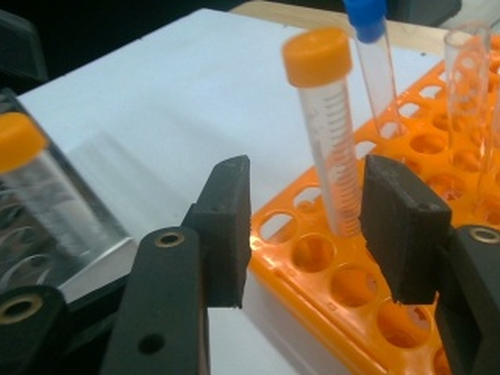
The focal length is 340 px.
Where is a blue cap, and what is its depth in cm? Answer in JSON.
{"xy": [371, 17], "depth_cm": 13.8}
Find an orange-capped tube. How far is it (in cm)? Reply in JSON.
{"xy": [316, 50], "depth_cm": 9.8}
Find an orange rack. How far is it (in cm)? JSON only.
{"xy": [316, 267], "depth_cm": 14.7}
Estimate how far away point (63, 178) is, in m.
0.123
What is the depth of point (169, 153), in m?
0.301
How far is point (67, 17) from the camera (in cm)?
60.9
